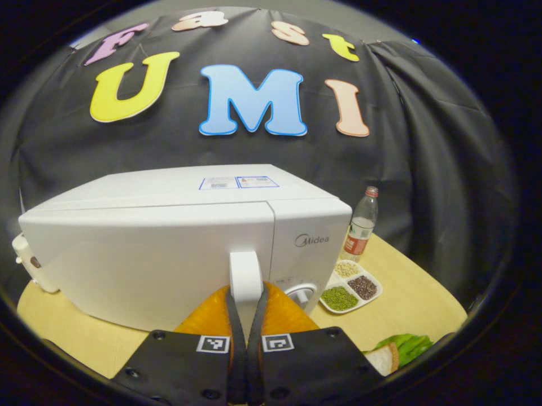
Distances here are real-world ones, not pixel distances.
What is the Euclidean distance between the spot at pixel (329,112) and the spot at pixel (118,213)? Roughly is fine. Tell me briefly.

That's roughly 70 centimeters.

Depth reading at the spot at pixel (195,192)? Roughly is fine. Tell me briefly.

Somewhere near 17 centimeters.

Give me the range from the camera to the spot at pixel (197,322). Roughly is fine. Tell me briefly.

Somewhere near 7 centimeters.

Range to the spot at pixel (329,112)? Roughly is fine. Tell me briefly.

57 centimeters, roughly.

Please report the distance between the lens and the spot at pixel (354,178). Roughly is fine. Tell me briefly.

67 centimeters from the camera.

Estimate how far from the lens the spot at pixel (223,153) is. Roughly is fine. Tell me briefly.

Depth: 52 centimeters.

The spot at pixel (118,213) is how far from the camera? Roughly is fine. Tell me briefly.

Looks like 11 centimeters.

